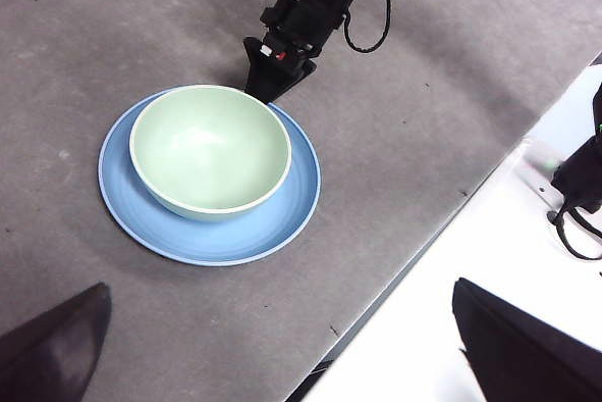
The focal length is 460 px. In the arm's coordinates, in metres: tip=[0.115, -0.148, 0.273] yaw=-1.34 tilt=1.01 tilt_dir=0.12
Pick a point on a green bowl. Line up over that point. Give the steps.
Green bowl: pixel (211, 150)
Going straight down, the gripper lands: below the picture
Offset right in the picture ≈ -0.033 m
Offset up in the picture ≈ 0.252 m
Picture right, in the arm's axes = (cos(yaw), sin(yaw)) = (cos(-1.34), sin(-1.34)) = (0.229, -0.973)
Picture up, in the arm's axes = (-sin(yaw), cos(yaw)) = (0.973, 0.229)
Move = offset right × picture right + offset up × picture up = -0.033 × (0.229, -0.973) + 0.252 × (0.973, 0.229) = (0.238, 0.090) m
Target = tip + move = (0.115, -0.148) + (0.238, 0.090) = (0.353, -0.058) m
Length of the move = √(0.238² + 0.090²) = 0.254 m
Lined up before the move (within 0.02 m)? 0.254 ≥ 0.02, so no
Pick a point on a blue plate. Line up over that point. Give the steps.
Blue plate: pixel (245, 238)
Going straight down, the gripper lands: below the picture
Offset right in the picture ≈ 0.006 m
Offset up in the picture ≈ 0.158 m
Picture right, in the arm's axes = (cos(yaw), sin(yaw)) = (cos(-1.34), sin(-1.34)) = (0.229, -0.973)
Picture up, in the arm's axes = (-sin(yaw), cos(yaw)) = (0.973, 0.229)
Move = offset right × picture right + offset up × picture up = 0.006 × (0.229, -0.973) + 0.158 × (0.973, 0.229) = (0.155, 0.030) m
Target = tip + move = (0.115, -0.148) + (0.155, 0.030) = (0.270, -0.118) m
Length of the move = √(0.155² + 0.030²) = 0.158 m
Lined up before the move (within 0.02 m)? 0.158 ≥ 0.02, so no
